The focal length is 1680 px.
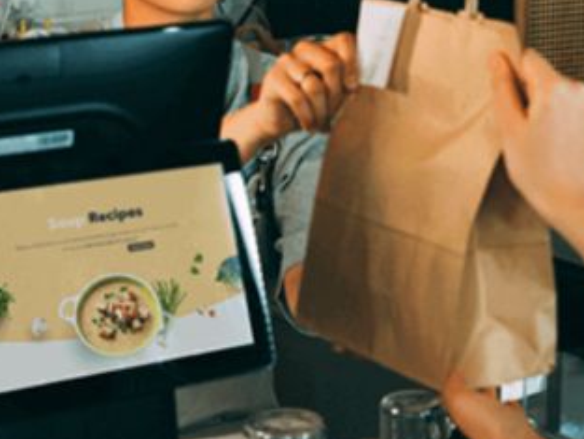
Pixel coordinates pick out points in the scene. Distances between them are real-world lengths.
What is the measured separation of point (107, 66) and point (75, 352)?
250 mm

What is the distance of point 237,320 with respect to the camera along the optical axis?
1.35 metres

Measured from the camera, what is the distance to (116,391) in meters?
1.31

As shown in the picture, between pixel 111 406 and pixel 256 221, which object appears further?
pixel 256 221

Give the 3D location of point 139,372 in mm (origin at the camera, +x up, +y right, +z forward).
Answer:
(-121, -121, 1320)

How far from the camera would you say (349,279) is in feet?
5.53

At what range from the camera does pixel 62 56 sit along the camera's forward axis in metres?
1.36

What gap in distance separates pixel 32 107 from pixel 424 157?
0.42 meters

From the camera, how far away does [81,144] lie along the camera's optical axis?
1377 millimetres

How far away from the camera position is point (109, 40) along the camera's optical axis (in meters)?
1.39

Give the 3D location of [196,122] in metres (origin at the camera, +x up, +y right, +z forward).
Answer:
(0.09, -0.08, 1.47)

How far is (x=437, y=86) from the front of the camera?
1.59 m

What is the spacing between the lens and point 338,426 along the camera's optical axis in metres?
2.85

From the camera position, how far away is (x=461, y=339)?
1.57 meters

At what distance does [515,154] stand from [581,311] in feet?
5.00

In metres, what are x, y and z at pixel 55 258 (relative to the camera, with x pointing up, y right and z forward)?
(-0.03, -0.18, 1.29)

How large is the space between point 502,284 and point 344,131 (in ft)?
0.79

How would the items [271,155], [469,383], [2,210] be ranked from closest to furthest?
[2,210], [469,383], [271,155]

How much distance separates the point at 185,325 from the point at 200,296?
27mm

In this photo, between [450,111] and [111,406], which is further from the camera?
[450,111]

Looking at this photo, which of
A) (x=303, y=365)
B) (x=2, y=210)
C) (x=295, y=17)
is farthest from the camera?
(x=295, y=17)

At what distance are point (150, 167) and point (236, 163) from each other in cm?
8

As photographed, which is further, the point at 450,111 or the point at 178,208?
the point at 450,111
